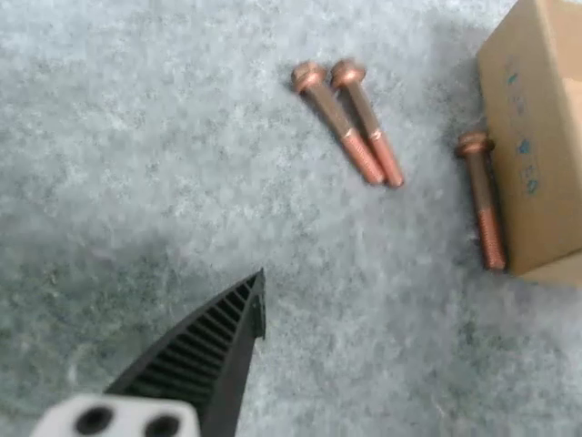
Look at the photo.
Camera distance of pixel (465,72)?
It's roughly 10.3 in from the lens.
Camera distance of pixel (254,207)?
It's roughly 7.7 in from the lens.
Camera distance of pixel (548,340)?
It's roughly 7.6 in from the lens.
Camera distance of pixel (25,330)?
It's roughly 6.1 in from the lens.
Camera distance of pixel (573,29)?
It's roughly 10.0 in from the lens.
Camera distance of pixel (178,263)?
It's roughly 7.0 in from the lens.
